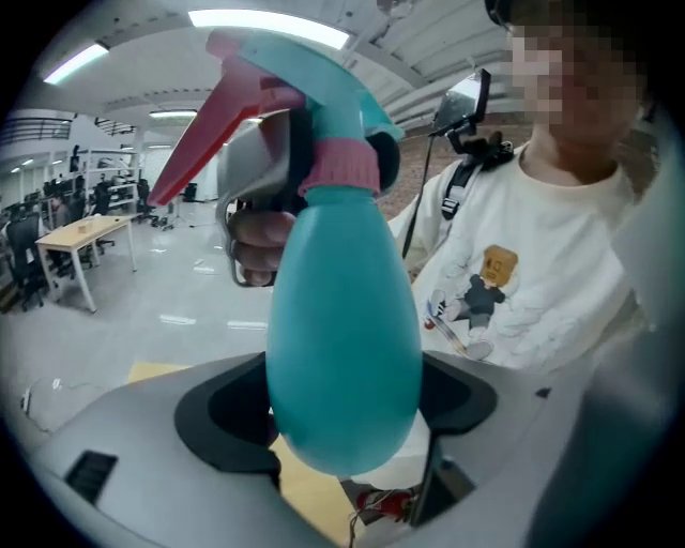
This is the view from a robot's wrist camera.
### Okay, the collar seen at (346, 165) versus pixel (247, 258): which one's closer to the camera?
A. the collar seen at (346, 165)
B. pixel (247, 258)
A

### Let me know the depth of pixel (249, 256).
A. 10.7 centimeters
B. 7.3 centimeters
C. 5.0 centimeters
A

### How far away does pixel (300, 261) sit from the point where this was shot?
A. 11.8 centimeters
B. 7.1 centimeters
B

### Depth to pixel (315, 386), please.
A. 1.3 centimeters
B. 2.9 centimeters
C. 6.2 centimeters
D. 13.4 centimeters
C

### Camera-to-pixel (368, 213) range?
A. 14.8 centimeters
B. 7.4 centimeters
B

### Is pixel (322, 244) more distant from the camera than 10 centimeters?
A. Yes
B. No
B

